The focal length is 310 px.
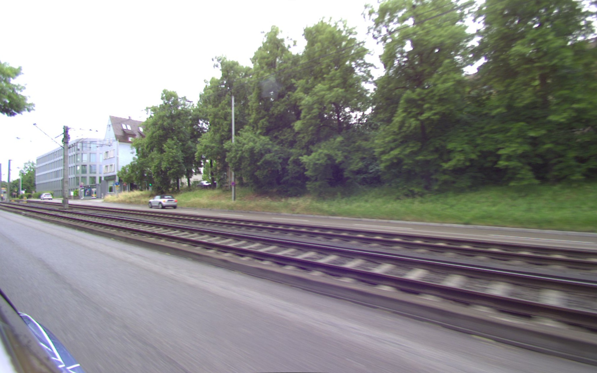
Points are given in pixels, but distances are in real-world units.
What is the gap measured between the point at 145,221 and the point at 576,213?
20865 millimetres

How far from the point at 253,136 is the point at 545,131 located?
21001mm

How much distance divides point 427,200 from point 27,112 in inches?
793

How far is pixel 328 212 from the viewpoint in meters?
21.2

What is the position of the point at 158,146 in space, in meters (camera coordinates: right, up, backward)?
(-18.83, 5.24, -43.19)

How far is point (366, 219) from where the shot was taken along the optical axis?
19231 millimetres

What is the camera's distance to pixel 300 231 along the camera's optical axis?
35.1 feet

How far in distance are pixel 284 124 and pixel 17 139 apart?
22.1m

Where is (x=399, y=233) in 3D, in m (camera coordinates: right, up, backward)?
(4.14, -1.84, -12.22)

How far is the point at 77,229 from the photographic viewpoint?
494 inches

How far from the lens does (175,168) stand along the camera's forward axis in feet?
133

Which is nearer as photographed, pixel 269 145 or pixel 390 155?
pixel 390 155

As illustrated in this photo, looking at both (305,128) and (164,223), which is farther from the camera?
(305,128)

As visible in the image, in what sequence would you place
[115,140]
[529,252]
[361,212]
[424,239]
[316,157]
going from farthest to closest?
[115,140], [316,157], [361,212], [424,239], [529,252]

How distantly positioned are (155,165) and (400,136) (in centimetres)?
3337

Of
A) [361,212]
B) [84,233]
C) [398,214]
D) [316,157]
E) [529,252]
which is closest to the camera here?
[529,252]

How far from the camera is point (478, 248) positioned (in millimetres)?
8404

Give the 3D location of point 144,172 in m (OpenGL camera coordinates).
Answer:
(-22.88, 1.94, -47.37)

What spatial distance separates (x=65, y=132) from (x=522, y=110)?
35076 mm

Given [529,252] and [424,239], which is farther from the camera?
[424,239]

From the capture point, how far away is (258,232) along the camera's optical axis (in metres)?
11.8

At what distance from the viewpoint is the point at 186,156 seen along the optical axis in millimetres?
43310

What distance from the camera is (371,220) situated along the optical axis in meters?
18.6
